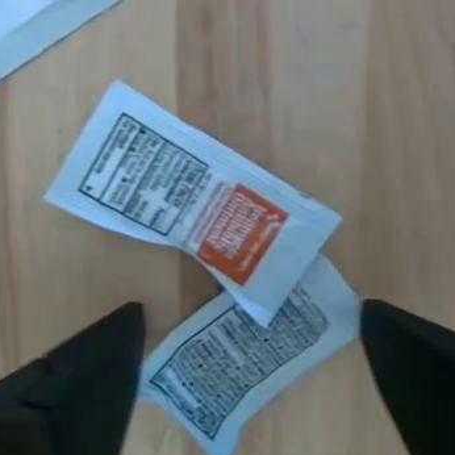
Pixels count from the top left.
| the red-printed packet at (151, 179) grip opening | 2.8 cm |
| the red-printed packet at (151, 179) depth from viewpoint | 10.3 cm |
